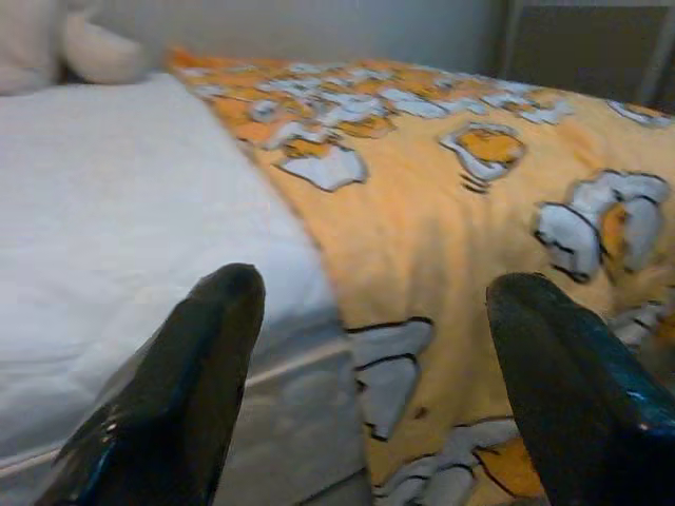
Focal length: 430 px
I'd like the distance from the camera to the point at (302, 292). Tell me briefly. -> Its depth is about 39.6 centimetres.
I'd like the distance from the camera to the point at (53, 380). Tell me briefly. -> Its depth is about 31.7 centimetres.
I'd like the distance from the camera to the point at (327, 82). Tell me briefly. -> Its depth is about 104.1 centimetres.
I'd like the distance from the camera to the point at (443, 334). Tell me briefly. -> Its depth is about 45.5 centimetres.
